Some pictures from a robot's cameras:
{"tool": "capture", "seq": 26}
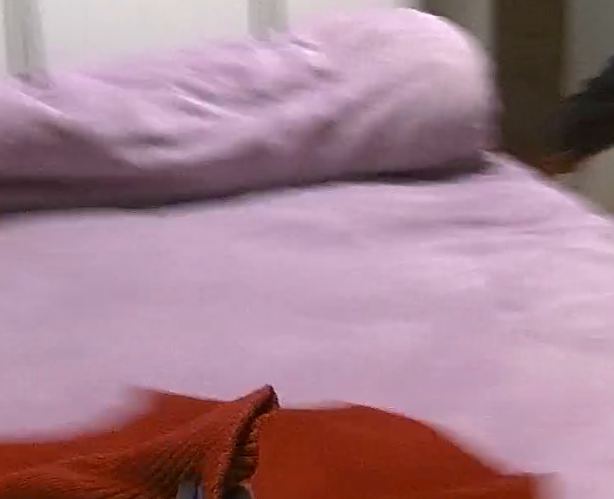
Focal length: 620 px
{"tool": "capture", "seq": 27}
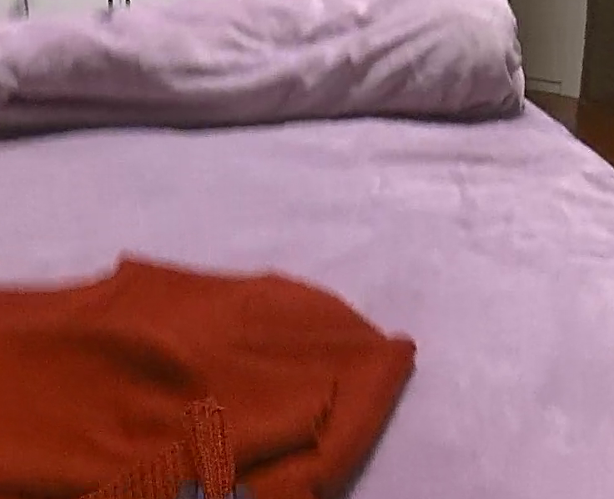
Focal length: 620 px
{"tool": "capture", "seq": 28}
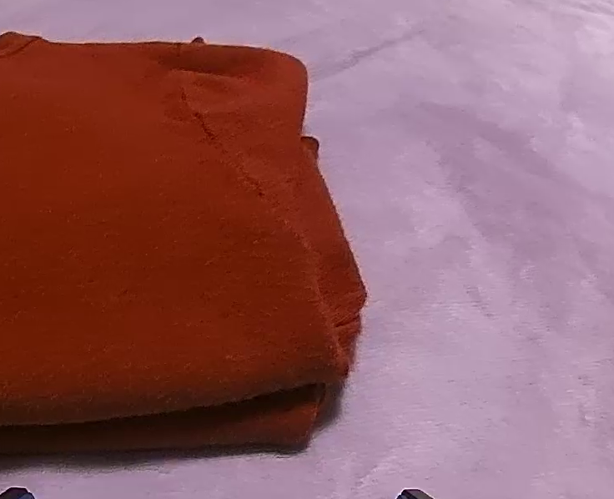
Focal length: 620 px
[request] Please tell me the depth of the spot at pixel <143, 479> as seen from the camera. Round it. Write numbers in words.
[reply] twenty-one centimetres
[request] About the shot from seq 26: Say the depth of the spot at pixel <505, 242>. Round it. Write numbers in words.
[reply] fifty-four centimetres
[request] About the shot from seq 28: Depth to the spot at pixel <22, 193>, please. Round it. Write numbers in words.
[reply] twenty-three centimetres
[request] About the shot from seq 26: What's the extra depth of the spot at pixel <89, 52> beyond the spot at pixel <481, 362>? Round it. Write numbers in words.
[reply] one hundred fifty-two centimetres
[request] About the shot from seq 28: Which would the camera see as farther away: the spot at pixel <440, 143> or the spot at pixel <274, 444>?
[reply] the spot at pixel <440, 143>
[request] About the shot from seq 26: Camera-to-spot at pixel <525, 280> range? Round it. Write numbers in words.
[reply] forty-six centimetres
